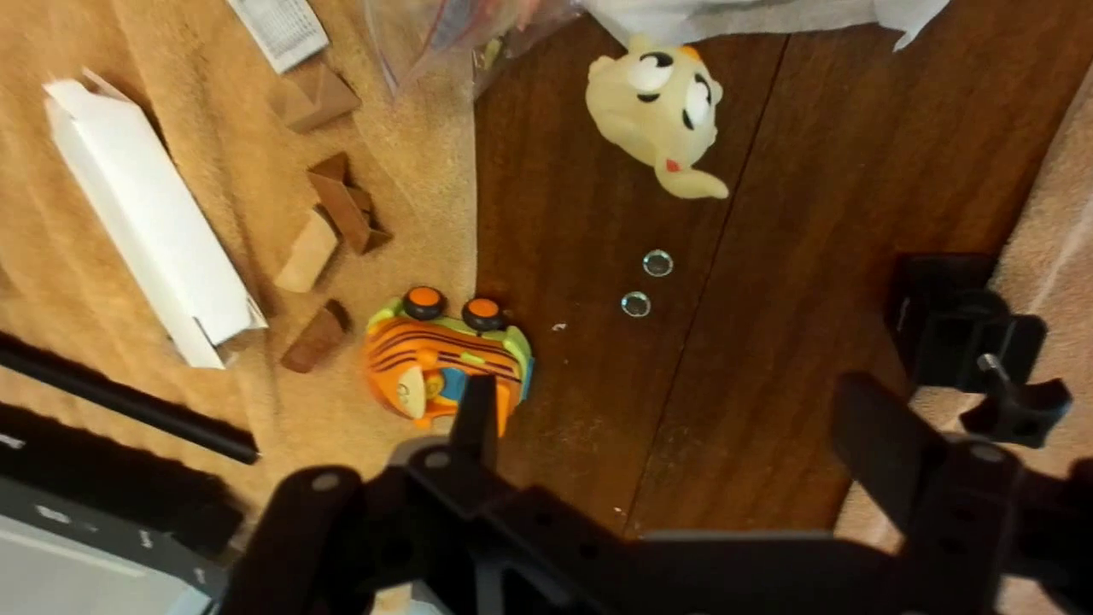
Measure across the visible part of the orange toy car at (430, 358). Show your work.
Real size ≈ 11.8 cm
Edge pixels: (365, 344), (529, 379)
Size in the image = √((529 − 365)² + (379 − 344)²) = 168 px
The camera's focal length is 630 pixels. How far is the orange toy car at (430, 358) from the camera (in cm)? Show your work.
Distance from the camera = focal length × real size ÷ size in the image = 630 × 11.8 ÷ 168 = 44.2 cm
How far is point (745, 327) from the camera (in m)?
0.419
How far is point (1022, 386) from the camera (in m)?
0.323
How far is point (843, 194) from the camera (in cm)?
35.7
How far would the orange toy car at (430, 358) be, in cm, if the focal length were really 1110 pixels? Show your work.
Distance from the camera = focal length × real size ÷ size in the image = 1110 × 11.8 ÷ 168 = 78.0 cm
